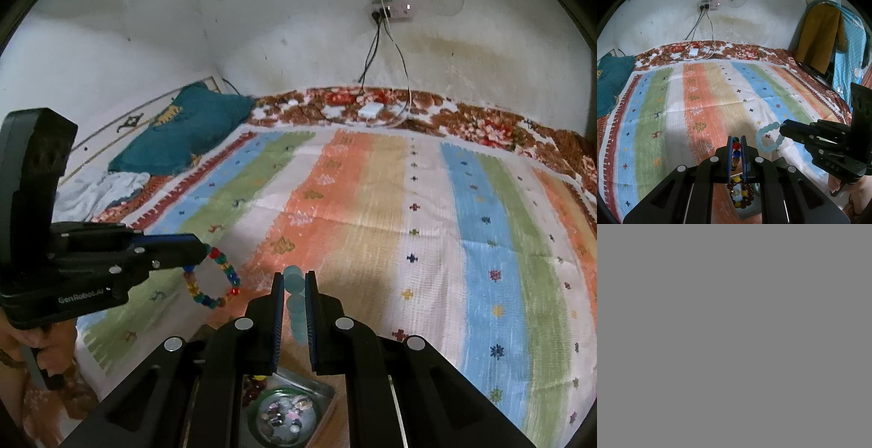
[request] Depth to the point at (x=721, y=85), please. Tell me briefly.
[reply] 46.7 cm.
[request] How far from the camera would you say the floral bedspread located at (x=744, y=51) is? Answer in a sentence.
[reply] I'd say 84.6 cm.
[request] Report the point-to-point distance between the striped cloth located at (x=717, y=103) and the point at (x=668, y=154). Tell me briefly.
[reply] Best guess: 24.4 cm.
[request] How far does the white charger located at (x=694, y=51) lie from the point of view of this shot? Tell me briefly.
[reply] Looks like 69.3 cm.
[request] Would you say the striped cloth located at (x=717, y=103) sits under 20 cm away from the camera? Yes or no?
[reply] no
